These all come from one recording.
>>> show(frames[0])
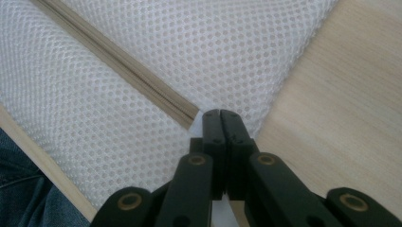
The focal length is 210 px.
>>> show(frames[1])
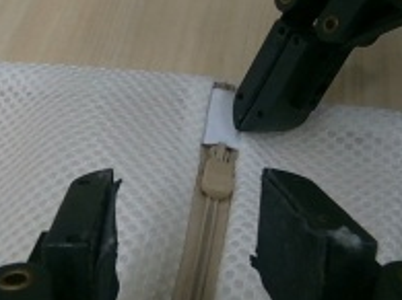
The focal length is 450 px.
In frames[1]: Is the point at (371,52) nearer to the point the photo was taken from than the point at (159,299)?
nope
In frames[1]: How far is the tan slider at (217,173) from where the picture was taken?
6.4 inches
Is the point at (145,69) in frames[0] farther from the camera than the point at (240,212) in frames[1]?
nope
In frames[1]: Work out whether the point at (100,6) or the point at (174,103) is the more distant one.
the point at (100,6)
